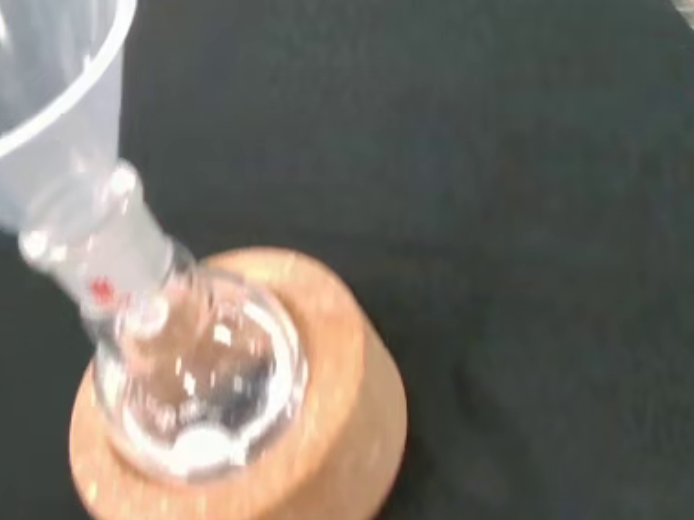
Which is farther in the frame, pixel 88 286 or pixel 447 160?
pixel 447 160

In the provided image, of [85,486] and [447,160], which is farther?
[447,160]

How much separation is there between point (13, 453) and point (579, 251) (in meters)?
0.170

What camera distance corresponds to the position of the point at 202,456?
0.247 metres

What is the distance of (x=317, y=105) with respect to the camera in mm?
367

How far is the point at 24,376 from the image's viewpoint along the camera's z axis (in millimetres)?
340

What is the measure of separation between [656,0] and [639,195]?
0.074 meters

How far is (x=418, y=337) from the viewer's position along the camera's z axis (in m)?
0.291

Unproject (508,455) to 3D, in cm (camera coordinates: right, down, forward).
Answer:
(3.7, 4.5, 25.9)

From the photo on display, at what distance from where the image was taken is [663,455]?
0.805ft

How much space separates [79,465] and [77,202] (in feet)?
0.278

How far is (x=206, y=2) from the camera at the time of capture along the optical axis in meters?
0.432

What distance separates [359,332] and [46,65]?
0.094 m

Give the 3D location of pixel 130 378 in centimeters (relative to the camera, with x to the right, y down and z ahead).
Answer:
(-4.9, 2.7, 25.2)

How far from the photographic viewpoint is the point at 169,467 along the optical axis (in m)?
0.249

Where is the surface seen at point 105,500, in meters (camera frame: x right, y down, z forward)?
(-0.056, 0.056, 0.256)

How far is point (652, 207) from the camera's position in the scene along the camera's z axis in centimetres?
28.9

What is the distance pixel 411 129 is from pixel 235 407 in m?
0.126

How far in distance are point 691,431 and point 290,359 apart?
8.9cm

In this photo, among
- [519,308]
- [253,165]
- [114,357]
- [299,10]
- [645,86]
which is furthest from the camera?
[299,10]

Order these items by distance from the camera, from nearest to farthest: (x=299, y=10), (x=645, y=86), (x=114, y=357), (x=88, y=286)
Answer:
(x=88, y=286)
(x=114, y=357)
(x=645, y=86)
(x=299, y=10)

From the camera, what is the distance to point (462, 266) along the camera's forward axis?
0.987 ft

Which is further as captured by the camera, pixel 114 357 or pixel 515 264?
pixel 515 264
